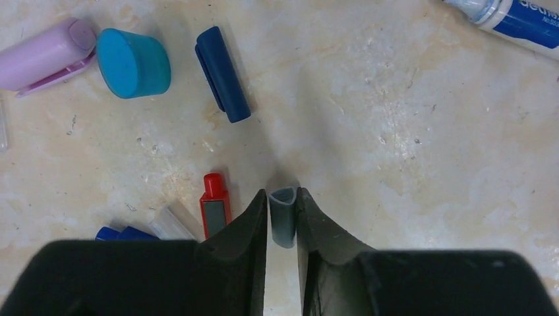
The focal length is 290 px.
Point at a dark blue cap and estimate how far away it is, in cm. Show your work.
Location: (223, 74)
Edges: (204, 32), (237, 121)
Apparent size = √((237 − 204)² + (121 − 32)²) = 95 px
Physical size ≈ 4.1 cm
Distance from the camera = focal length × physical size ÷ apparent size = 290 × 4.1 ÷ 95 = 12.5 cm
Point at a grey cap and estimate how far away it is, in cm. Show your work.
Location: (283, 224)
Edges: (281, 246), (283, 188)
Apparent size = √((283 − 281)² + (246 − 188)²) = 58 px
Physical size ≈ 2.8 cm
Distance from the camera = focal length × physical size ÷ apparent size = 290 × 2.8 ÷ 58 = 14.0 cm
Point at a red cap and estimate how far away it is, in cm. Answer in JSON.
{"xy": [213, 209], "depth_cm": 14.5}
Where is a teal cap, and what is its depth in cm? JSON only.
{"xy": [132, 62], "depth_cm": 10.7}
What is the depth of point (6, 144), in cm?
14.8
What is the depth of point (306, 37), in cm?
13.2
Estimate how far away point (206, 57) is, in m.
0.12
